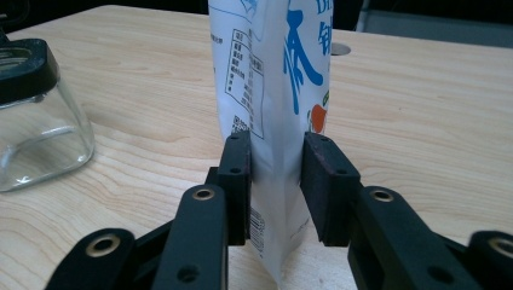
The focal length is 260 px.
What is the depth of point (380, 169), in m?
0.196
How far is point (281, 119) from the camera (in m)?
0.087
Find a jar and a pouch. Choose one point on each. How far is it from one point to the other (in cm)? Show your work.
Jar: pixel (36, 121), depth ≈ 17.2 cm
Pouch: pixel (275, 91), depth ≈ 8.4 cm
Offset across the image ≈ 15.1 cm
Depth offset = 17.2 - 8.4 = 8.8 cm
Distance = √(offset across the image² + depth offset²) = √(15.1² + 8.8²) = 17.5 cm
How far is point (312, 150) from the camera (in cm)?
8.7
